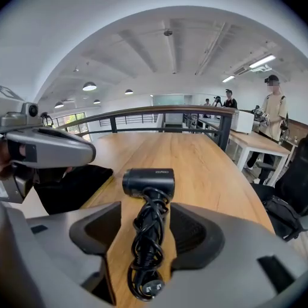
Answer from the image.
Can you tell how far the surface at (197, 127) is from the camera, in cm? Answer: Approximately 206.9 centimetres
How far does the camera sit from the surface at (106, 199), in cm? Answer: Approximately 20.0 centimetres
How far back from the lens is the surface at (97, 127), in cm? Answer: Approximately 606.7 centimetres
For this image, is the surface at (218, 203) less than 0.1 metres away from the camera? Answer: No
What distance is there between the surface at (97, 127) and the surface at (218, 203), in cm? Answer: Approximately 771.1 centimetres
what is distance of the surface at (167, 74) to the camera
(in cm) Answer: Approximately 422.3 centimetres
